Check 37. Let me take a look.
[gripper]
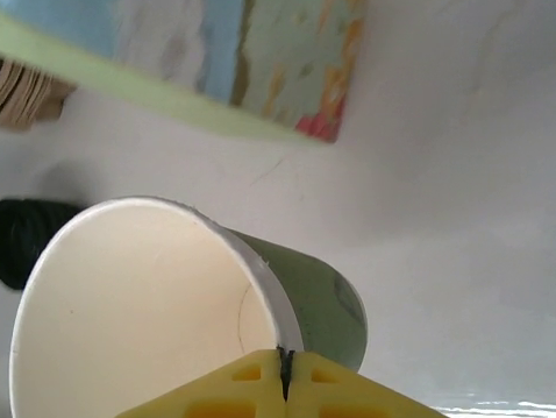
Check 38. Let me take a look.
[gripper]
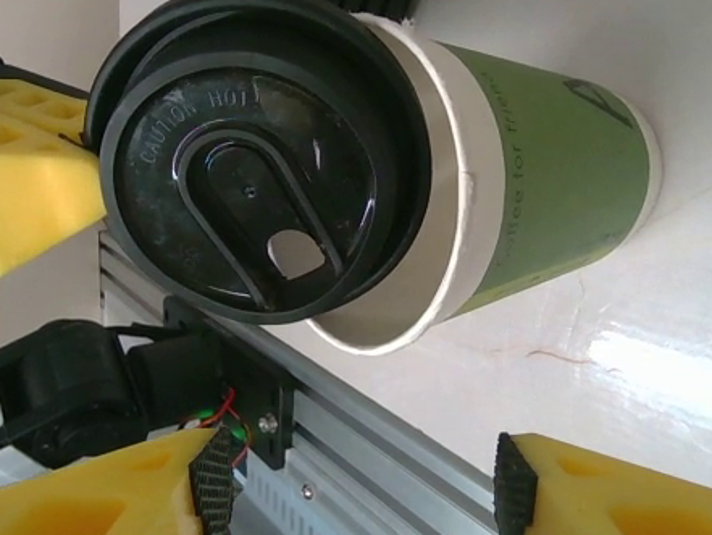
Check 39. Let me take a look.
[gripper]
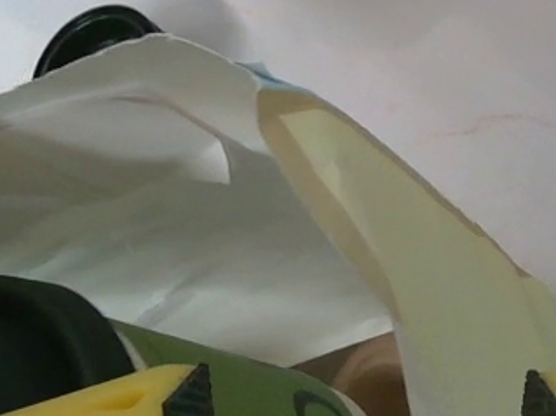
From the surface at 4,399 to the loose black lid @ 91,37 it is 34.9 centimeters.
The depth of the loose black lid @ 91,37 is 42.0 centimeters.
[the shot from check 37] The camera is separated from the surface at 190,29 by 20.1 centimeters.
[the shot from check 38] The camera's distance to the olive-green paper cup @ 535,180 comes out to 14.8 centimeters.
